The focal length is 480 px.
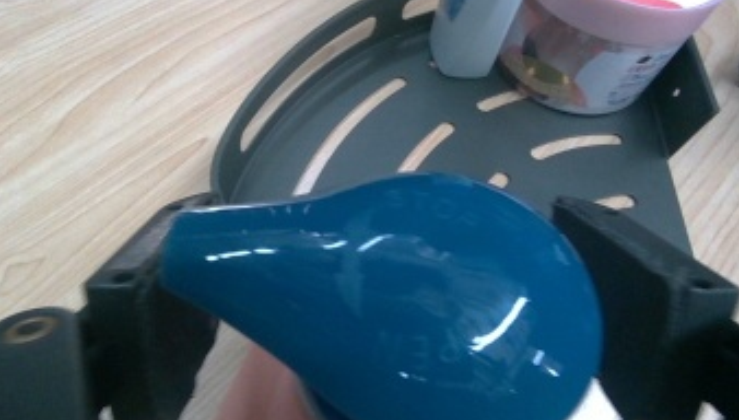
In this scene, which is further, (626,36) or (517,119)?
(517,119)

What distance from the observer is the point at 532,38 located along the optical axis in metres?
0.252

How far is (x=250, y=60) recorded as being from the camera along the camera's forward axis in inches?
10.69

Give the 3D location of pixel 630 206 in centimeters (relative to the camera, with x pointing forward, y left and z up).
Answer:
(24.7, -13.2, 0.2)

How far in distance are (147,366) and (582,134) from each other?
0.258m

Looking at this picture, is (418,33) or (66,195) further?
(418,33)

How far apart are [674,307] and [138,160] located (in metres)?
0.225

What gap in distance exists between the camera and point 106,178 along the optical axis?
0.220 meters

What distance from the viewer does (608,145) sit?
10.49 inches

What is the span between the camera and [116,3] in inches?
11.21

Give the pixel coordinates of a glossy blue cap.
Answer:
[392,309]

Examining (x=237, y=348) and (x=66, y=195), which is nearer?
(x=237, y=348)

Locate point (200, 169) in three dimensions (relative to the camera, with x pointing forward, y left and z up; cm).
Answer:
(22.8, 8.3, 2.0)

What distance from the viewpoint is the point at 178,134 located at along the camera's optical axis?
23.8 centimetres

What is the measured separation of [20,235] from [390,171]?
172mm

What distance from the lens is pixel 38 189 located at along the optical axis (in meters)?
0.213

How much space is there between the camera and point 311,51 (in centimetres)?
23.5

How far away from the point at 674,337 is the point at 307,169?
0.597 feet
